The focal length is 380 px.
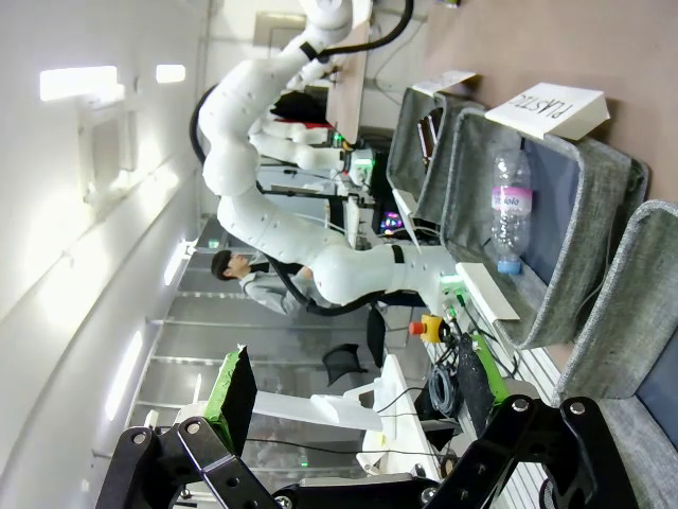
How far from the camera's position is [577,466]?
0.252ft

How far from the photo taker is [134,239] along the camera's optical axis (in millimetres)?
3045

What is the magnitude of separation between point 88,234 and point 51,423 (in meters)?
1.301

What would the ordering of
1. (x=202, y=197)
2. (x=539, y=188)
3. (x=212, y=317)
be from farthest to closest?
1. (x=202, y=197)
2. (x=212, y=317)
3. (x=539, y=188)

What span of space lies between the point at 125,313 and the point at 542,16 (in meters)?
3.385

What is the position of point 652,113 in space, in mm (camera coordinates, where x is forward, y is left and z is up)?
(272, -313, 147)

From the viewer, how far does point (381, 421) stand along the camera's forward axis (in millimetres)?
1098

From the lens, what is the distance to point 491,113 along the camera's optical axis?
0.424m

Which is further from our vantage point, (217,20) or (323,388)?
(217,20)

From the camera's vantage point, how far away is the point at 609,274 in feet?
0.806

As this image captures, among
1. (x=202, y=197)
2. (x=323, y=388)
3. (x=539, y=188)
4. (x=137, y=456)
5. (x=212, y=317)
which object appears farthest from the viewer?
(x=202, y=197)

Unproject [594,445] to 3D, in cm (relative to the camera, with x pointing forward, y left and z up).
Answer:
(7.5, -6.5, -4.7)

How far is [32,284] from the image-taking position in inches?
65.93

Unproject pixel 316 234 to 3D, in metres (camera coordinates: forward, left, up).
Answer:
(0.840, 0.048, 0.058)

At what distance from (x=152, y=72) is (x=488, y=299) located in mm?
3762

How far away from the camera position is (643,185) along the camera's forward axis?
11.31 inches

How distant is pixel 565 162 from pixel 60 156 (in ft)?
8.343

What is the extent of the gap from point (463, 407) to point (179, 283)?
392.3cm

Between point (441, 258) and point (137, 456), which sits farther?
point (441, 258)

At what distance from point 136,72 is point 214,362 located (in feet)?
8.976

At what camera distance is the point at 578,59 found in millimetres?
368

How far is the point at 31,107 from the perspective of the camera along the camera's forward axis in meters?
1.518

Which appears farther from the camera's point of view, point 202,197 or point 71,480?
point 202,197
